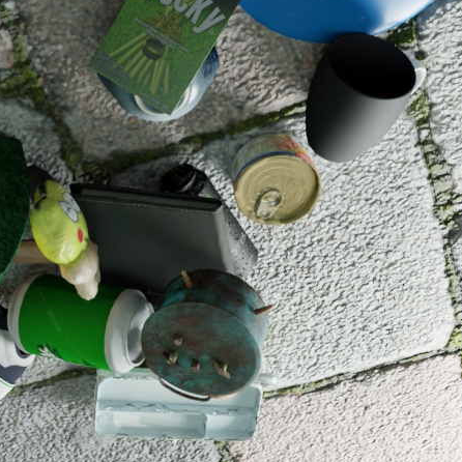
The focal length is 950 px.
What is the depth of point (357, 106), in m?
0.826
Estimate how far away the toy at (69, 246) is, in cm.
89.8
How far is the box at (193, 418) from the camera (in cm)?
113.0
